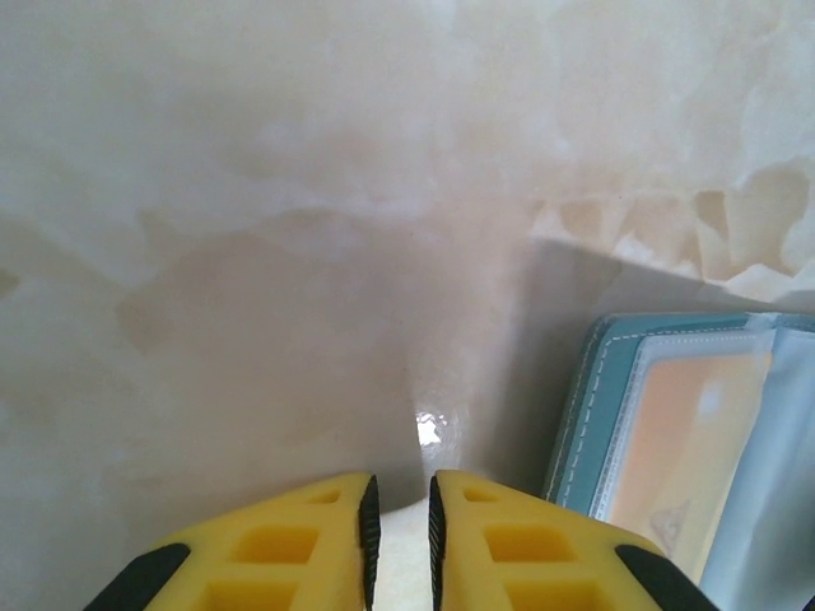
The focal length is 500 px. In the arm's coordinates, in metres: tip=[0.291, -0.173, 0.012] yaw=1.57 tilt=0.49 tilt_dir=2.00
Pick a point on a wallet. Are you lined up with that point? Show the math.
Wallet: pixel (685, 444)
Where the gripper would land: (401, 489)
Gap right in the image ≈ 0.061 m
Gap up in the image ≈ 0.002 m
Image right, in the arm's axes = (cos(yaw), sin(yaw)) = (cos(1.57), sin(1.57)) = (0.001, 1.000)
Image up, in the arm's axes = (-sin(yaw), cos(yaw)) = (-1.000, 0.001)
Move = gap right * image right + gap up * image up = 0.061 * (0.001, 1.000) + 0.002 * (-1.000, 0.001) = (-0.002, 0.061) m
Goal = tip + move = (0.291, -0.173) + (-0.002, 0.061) = (0.289, -0.112) m
Distance to move = sqrt((-0.002)^2 + 0.061^2) = 0.061 m
Lined up (within 0.02 m)? 0.061 >= 0.02, so no
